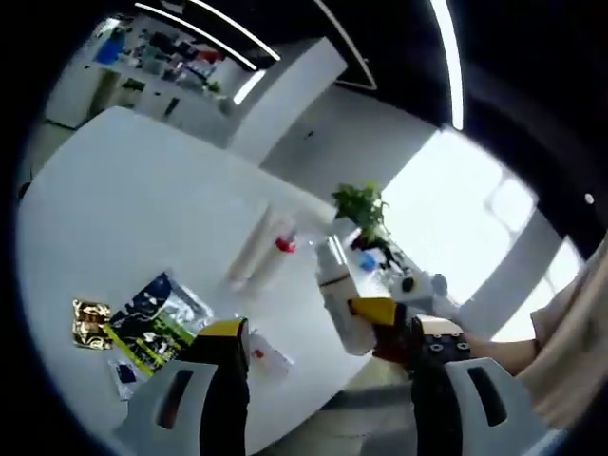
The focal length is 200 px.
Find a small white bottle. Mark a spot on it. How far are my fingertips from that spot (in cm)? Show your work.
Where the fingertips would meet: at (320, 311), depth ≈ 12.4 cm
Small white bottle: at (334, 279), depth ≈ 18.1 cm
Forward = object depth − fingertip depth = 18.1 − 12.4 = 5.7 cm
Right of the fingertips ≈ 1.2 cm
Down from the fingertips ≈ -0.9 cm
Distance = √(forward² + right² + down²) = √(5.7² + 1.2² + (-0.9)²) = 5.9 cm
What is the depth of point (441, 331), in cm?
8.3
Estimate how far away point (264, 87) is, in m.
2.09
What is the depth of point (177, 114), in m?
0.74
